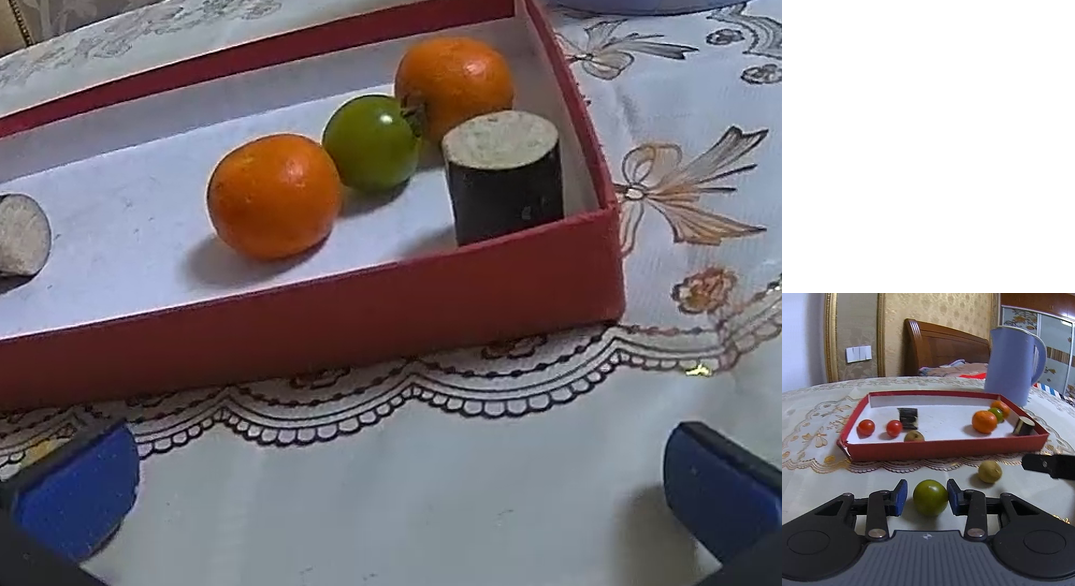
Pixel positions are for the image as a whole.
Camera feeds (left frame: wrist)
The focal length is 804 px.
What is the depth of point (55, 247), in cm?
32.3
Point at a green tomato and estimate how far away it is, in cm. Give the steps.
Location: (371, 145)
Edges: (373, 94), (373, 196)
Apparent span = 196 − 94 = 102 px
Actual span ≈ 3.5 cm
Depth = focal length × actual span / apparent span = 804 × 3.5 / 102 = 27.6 cm
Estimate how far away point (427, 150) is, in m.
0.30
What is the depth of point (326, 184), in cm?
25.5
